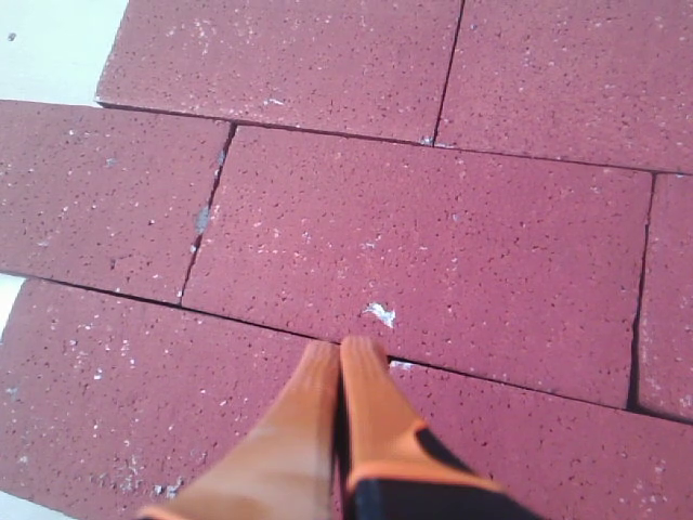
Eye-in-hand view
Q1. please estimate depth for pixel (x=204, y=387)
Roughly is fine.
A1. 12 inches

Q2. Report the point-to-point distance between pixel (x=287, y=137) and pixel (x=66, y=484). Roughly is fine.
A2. 9 inches

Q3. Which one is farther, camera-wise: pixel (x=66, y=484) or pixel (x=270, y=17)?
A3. pixel (x=270, y=17)

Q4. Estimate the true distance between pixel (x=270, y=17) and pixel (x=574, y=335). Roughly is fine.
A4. 11 inches

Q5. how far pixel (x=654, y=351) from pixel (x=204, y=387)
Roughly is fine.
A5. 9 inches

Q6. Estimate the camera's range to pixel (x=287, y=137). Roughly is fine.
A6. 13 inches

